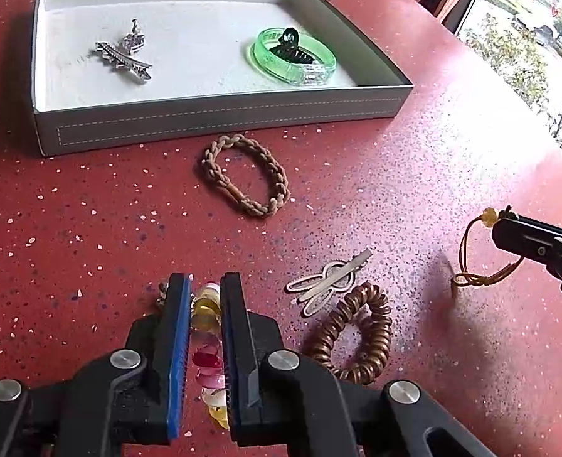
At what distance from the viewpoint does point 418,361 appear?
0.662ft

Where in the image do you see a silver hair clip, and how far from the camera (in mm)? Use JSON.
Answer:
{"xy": [124, 51], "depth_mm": 265}

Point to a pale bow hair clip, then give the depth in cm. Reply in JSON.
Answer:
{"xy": [328, 280], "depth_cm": 20.8}

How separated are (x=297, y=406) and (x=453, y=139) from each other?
13.29 inches

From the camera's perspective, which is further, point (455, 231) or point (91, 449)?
point (455, 231)

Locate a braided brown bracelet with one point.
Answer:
(246, 177)

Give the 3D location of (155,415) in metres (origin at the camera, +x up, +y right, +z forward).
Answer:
(-0.038, -0.023, 0.067)

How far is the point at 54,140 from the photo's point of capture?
0.19 meters

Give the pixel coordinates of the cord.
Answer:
(478,258)

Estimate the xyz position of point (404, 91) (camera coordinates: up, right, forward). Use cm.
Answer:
(10.9, 10.7, 29.9)

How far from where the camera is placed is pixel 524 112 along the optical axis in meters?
0.46

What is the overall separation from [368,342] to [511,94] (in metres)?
0.48

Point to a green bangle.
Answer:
[268,63]

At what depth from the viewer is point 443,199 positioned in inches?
11.25

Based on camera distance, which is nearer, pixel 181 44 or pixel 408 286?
pixel 408 286

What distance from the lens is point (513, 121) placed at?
427mm

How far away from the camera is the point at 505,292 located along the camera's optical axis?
0.831 ft

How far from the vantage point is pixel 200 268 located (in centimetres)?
19.3

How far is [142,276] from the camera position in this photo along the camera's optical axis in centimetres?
18.0

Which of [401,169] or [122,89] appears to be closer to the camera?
[122,89]

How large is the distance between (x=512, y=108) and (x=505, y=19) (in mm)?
4868

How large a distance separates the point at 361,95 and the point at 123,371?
25.9 centimetres

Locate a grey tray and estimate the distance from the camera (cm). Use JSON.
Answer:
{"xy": [221, 123], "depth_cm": 23.9}
